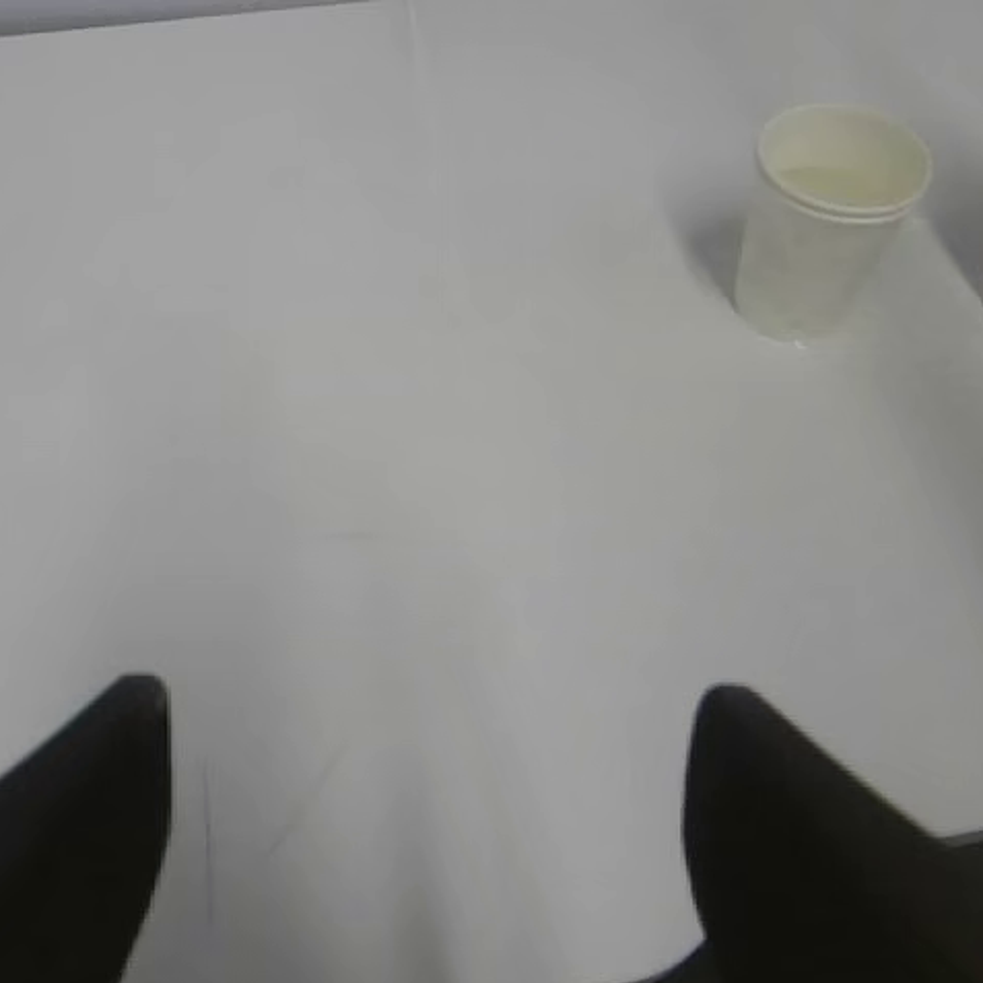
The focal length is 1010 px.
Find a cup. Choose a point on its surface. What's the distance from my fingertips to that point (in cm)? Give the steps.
Where the fingertips would meet: at (441, 760), depth ≈ 12.0 cm
Cup: at (831, 219), depth ≈ 38.4 cm
Ahead = object depth - fingertip depth = 38.4 - 12.0 = 26.4 cm
Right of the fingertips ≈ 15.3 cm
Down from the fingertips ≈ -12.6 cm
Straight-line distance = √(ahead² + right² + down²) = √(26.4² + 15.3² + (-12.6)²) = 33.0 cm
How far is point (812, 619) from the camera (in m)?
0.367
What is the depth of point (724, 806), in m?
0.107
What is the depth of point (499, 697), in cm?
34.7
